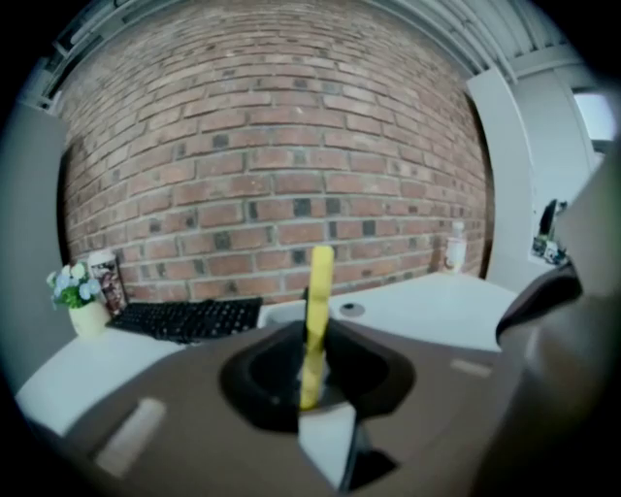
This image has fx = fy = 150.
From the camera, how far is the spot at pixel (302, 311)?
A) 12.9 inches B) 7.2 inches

B)

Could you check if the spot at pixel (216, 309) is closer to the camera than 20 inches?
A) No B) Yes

B)

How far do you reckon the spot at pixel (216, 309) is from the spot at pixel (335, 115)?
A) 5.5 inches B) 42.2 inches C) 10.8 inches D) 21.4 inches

D)

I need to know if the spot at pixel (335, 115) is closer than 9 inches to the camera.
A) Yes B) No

B)

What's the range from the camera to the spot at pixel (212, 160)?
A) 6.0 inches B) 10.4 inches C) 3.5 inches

B)

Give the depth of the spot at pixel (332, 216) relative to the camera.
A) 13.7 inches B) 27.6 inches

A)

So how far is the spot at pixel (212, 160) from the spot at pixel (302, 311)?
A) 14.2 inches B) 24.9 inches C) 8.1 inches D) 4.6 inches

A)

